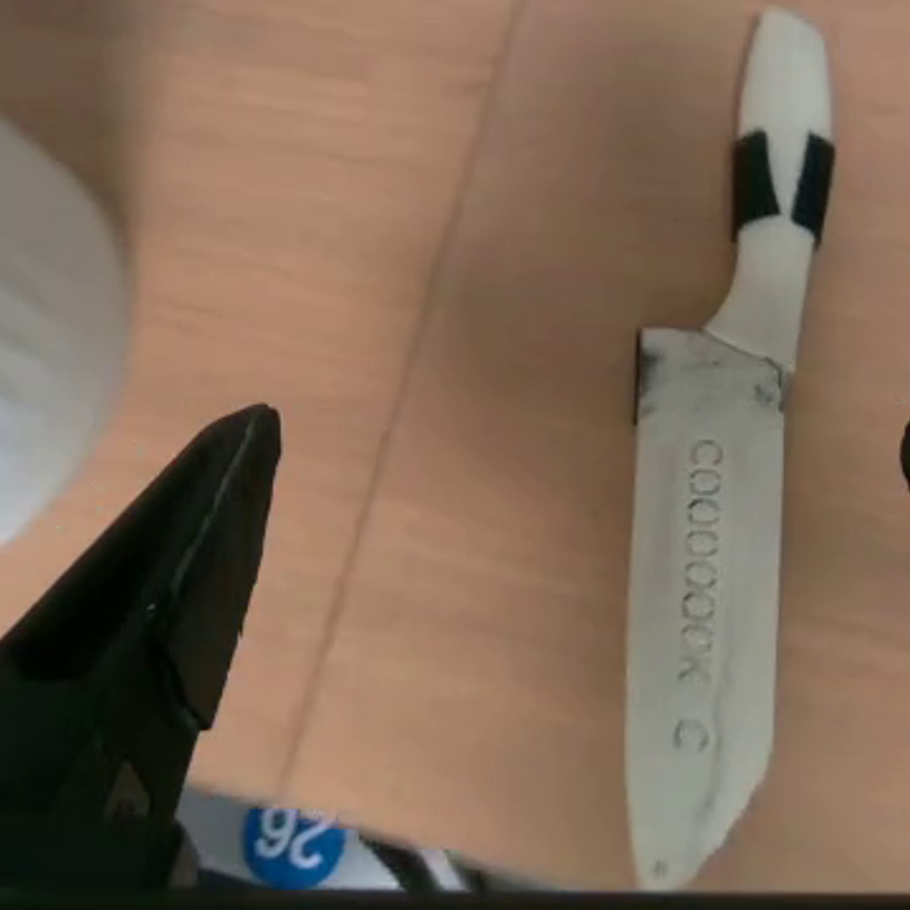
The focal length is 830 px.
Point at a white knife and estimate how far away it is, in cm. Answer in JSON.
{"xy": [719, 370], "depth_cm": 25.0}
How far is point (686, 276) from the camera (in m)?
0.266
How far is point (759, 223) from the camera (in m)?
0.259
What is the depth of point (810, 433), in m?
0.250
